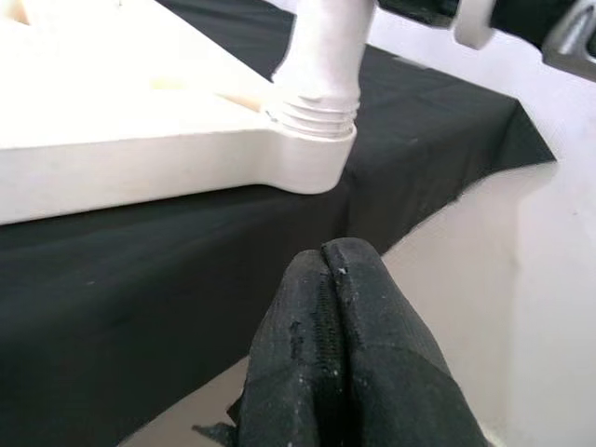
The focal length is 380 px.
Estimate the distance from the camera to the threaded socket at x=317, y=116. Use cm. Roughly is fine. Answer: about 22 centimetres
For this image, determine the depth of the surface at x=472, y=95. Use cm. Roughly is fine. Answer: about 52 centimetres
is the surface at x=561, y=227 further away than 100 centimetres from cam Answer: nope
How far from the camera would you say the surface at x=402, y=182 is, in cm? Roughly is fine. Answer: about 36 centimetres
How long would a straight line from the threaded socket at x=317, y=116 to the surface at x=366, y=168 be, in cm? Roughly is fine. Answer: about 9 centimetres
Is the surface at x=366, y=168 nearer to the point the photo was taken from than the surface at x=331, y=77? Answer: nope
